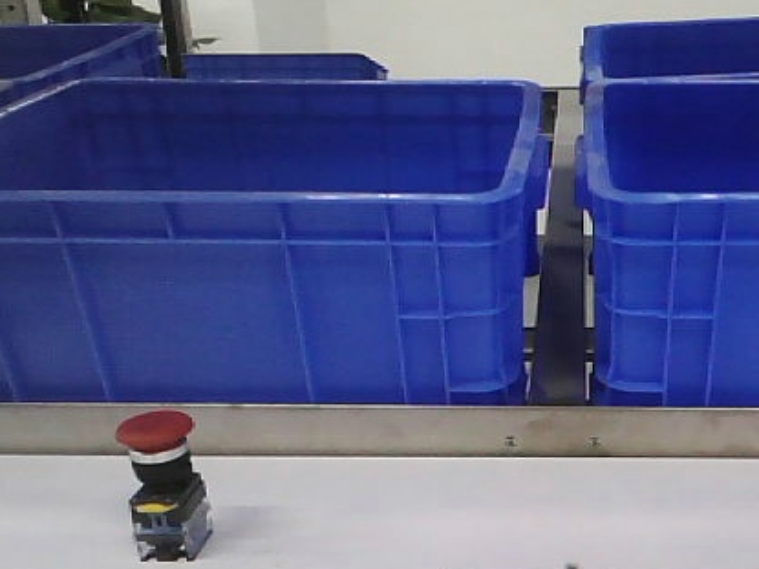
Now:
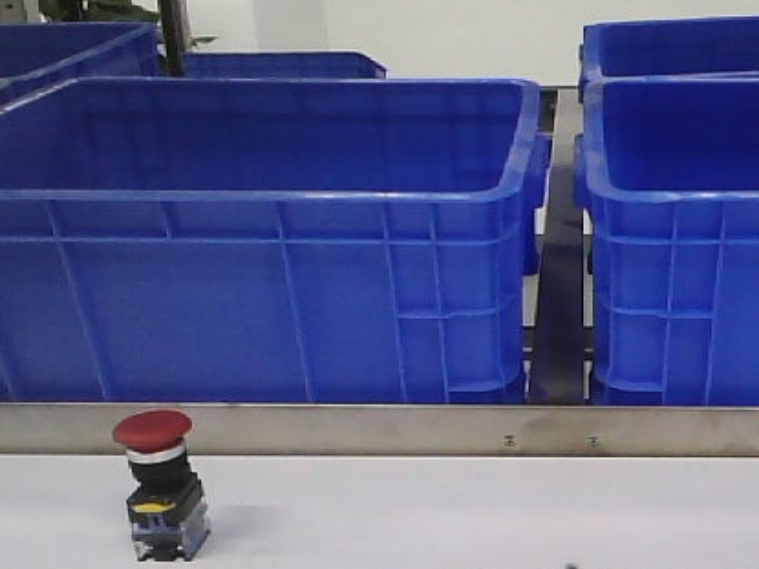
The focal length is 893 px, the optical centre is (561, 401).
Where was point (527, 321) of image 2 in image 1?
[528, 321]
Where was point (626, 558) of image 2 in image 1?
[626, 559]
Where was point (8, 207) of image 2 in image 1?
[11, 208]
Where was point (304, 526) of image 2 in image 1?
[306, 526]
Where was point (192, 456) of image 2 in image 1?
[195, 456]
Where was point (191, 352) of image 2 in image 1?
[193, 352]
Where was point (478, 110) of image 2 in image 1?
[479, 112]
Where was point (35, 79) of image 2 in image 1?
[38, 80]
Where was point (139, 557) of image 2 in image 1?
[142, 556]
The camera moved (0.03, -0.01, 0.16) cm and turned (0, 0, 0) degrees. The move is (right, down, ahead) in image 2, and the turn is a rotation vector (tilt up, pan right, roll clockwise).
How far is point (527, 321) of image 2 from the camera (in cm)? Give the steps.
In image 1: (528, 321)
Lens distortion: small
Without the rotation = (528, 321) rotated by (0, 0, 0) degrees = (528, 321)
Shift in x = 528 − 527 = 1 px, too small to triangulate
Depth ≈ 66.6 cm
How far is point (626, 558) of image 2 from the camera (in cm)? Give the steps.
In image 1: (626, 559)
Lens distortion: small
Without the rotation = (626, 559) rotated by (0, 0, 0) degrees = (626, 559)
Shift in y = 559 − 558 = 1 px, too small to triangulate
Depth ≈ 47.8 cm
